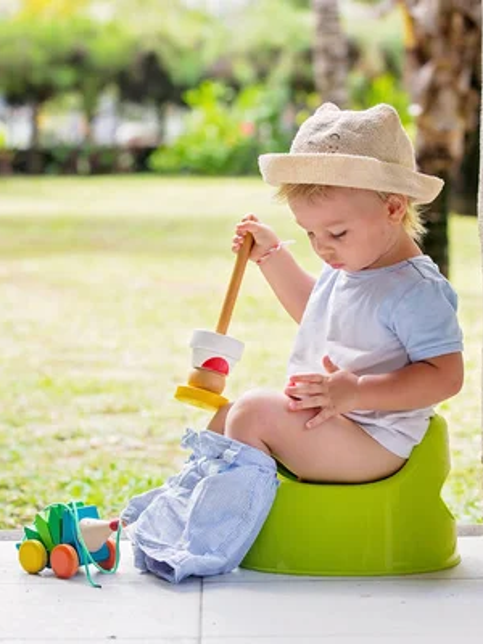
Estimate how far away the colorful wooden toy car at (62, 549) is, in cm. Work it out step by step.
Edge pixels: (16, 544), (119, 544)
Real size ≈ 20.1 cm
Size in pixels = 119 - 16 = 103 px
Focal length ≈ 1460 px
Distance = focal length * real size / size in pixels = 1460 * 20.1 / 103 = 284.9 cm
